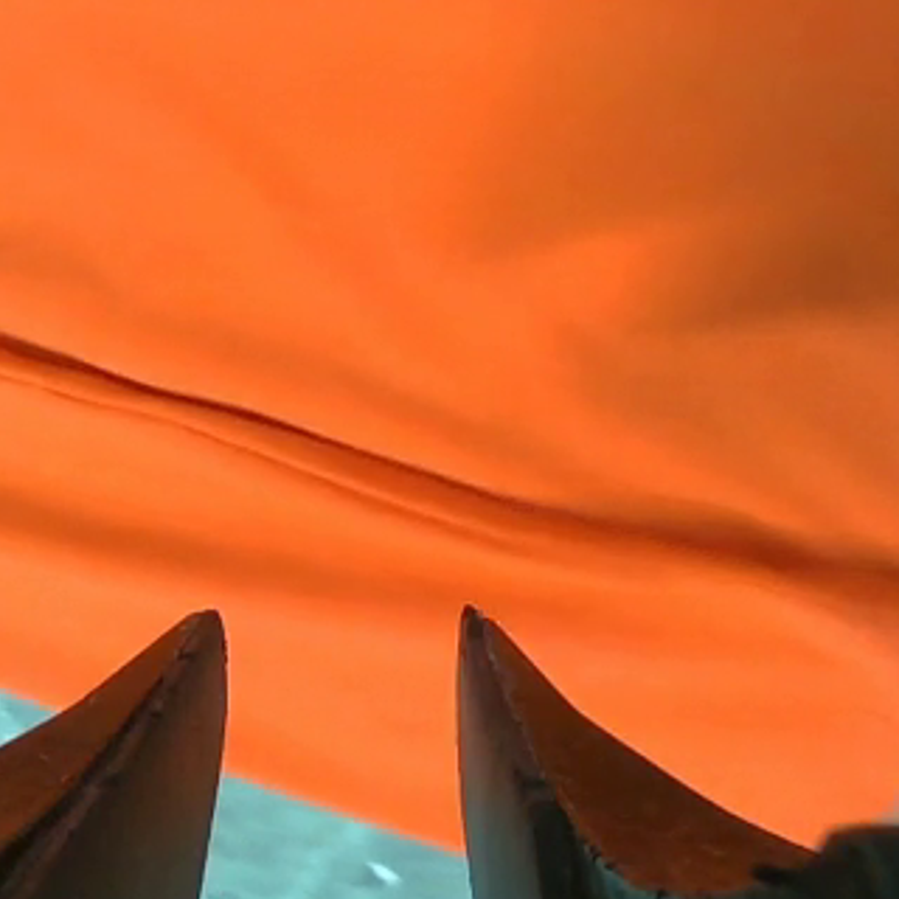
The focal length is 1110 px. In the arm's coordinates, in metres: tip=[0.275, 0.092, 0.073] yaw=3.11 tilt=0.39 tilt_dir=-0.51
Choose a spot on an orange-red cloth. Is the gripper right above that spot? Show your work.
Orange-red cloth: pixel (681, 254)
Where the gripper would land: (469, 395)
Gap right in the image ~ 0.031 m
Gap up in the image ~ 0.031 m
Image right, in the arm's axes = (cos(yaw), sin(yaw)) = (cos(3.11), sin(3.11)) = (-1.000, 0.032)
Image up, in the arm's axes = (-sin(yaw), cos(yaw)) = (-0.032, -1.000)
Move = gap right * image right + gap up * image up = 0.031 * (-1.000, 0.032) + 0.031 * (-0.032, -1.000) = (-0.032, -0.030) m
New position = tip + move = (0.275, 0.092) + (-0.032, -0.030) = (0.243, 0.062) m
Distance to move = sqrt((-0.032)**2 + (-0.030)**2) = 0.044 m
Lined up (within 0.02 m)? 0.044 >= 0.02, so no
